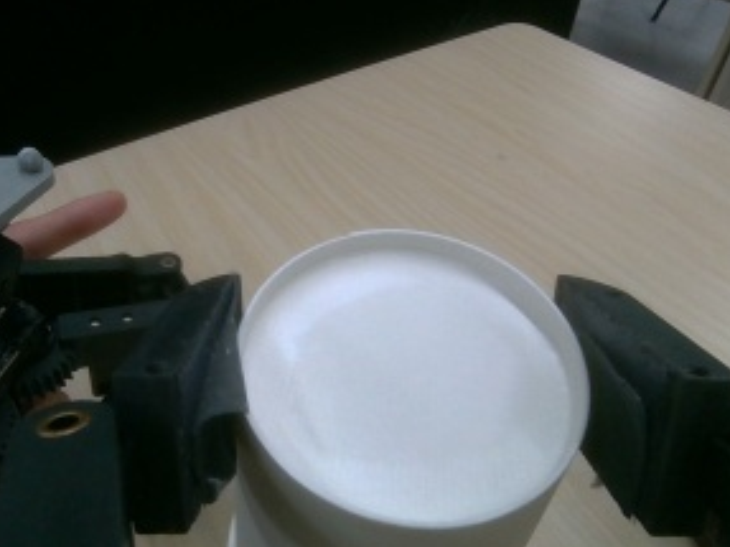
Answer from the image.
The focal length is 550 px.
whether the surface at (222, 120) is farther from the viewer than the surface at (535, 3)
no

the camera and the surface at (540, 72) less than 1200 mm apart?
yes

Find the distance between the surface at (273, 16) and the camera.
854 mm

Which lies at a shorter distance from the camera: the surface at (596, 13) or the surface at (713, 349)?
the surface at (713, 349)

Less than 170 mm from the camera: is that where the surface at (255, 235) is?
no

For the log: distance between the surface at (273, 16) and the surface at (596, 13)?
1853 mm

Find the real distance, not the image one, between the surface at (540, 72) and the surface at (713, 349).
323 mm

